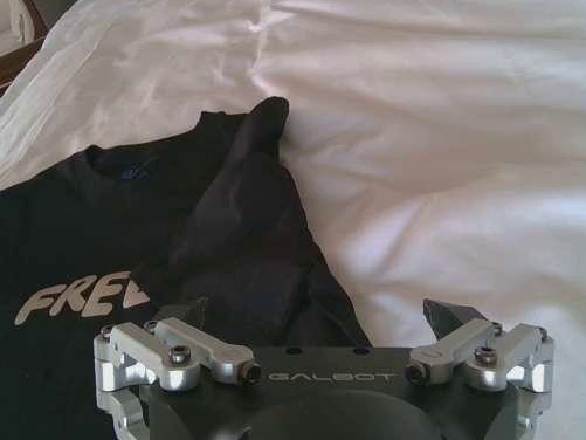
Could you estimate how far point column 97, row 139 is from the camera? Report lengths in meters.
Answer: Approximately 0.622 m.
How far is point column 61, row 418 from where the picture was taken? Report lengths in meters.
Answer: About 0.322 m.
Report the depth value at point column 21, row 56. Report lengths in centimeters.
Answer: 150.5 cm.
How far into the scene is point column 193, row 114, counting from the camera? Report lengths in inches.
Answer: Maybe 22.3 in.
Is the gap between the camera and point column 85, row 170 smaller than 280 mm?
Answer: No
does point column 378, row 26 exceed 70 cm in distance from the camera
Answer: No
